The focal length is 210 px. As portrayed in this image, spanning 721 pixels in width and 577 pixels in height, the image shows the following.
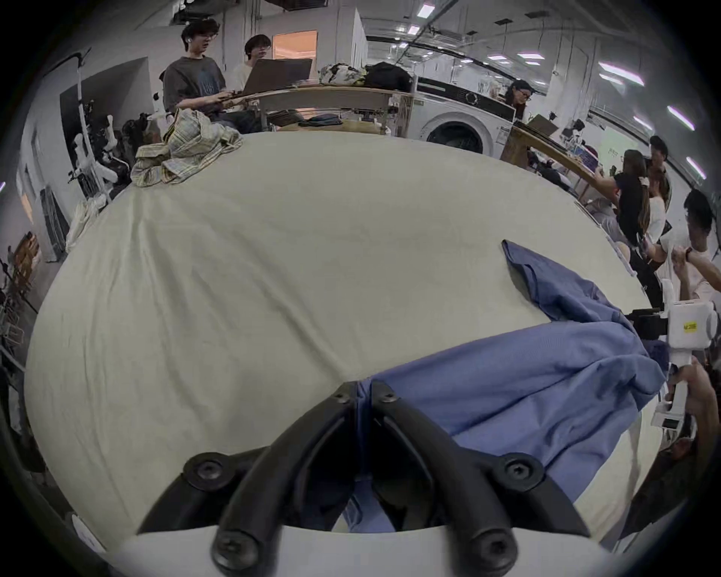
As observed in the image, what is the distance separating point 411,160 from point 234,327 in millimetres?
511

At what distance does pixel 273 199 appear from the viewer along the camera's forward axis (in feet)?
0.940

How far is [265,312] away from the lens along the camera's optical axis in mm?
177

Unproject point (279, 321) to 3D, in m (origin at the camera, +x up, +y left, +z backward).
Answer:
(-0.028, 0.070, -0.173)

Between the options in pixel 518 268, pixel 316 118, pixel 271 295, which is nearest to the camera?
pixel 271 295

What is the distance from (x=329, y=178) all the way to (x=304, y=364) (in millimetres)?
312

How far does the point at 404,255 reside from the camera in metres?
0.234

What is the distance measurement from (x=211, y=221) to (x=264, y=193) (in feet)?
0.315

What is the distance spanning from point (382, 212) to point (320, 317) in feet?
0.585

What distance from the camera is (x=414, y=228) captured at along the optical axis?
26.6 centimetres

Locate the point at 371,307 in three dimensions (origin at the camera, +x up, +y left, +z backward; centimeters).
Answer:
(-1.7, -1.0, -19.0)

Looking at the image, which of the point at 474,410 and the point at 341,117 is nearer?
the point at 474,410

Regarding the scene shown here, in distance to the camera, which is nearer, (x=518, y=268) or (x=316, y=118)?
(x=518, y=268)

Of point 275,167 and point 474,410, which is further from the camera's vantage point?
point 275,167

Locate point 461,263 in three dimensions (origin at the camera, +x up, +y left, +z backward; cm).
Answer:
(3.1, -12.1, -23.7)

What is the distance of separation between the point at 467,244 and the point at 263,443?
0.307m

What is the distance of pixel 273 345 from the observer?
0.526 ft

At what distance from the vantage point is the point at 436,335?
0.178 meters

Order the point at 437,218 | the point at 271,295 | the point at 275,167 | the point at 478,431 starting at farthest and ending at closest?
1. the point at 275,167
2. the point at 437,218
3. the point at 271,295
4. the point at 478,431

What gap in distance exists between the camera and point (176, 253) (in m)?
0.207

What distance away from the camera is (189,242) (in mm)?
221

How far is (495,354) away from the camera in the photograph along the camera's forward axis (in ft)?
0.454

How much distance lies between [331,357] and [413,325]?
2.97 inches
